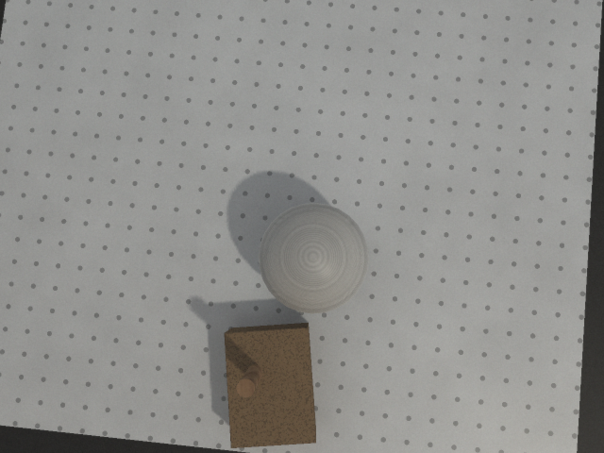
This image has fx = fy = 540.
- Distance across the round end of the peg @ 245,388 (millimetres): 10 millimeters
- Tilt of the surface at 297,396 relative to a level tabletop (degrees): 0°
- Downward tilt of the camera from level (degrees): 85°
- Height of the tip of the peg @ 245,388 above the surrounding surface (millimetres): 42 millimeters
